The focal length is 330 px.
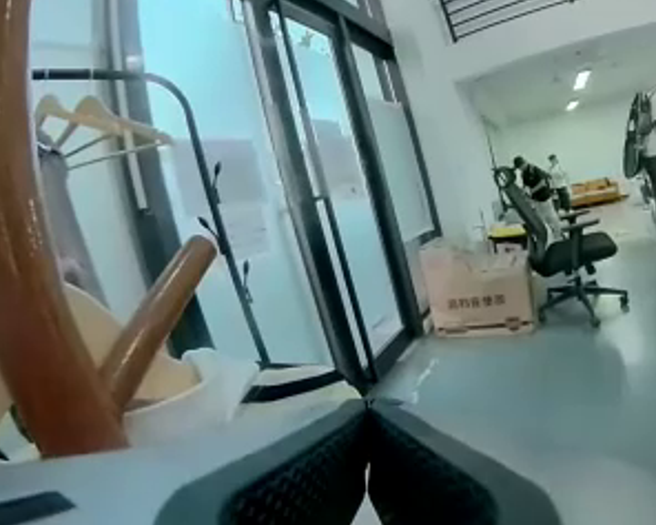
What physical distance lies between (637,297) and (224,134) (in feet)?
9.211

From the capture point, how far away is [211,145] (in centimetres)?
133.1

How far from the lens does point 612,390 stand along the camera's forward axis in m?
1.189

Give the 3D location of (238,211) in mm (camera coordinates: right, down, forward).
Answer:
(-386, -213, 1416)

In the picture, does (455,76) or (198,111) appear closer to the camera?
(198,111)

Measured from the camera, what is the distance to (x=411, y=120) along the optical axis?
296.3cm

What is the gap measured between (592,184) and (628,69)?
1.739m

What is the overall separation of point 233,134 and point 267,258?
1.897ft

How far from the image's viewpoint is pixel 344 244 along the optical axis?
6.295 feet

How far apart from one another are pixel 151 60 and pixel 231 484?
4.863ft

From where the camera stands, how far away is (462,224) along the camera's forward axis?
2967mm

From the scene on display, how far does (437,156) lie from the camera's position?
2939 mm

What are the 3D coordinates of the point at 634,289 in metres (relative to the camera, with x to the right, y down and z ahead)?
(2.305, 0.255, 1.934)

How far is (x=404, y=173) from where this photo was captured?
2697 mm

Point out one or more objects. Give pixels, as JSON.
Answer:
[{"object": "pole", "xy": [21, 98]}]

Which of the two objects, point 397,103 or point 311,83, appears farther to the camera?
point 397,103

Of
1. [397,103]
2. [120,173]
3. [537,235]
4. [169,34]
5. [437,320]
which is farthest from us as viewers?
[397,103]

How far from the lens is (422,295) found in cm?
257.8
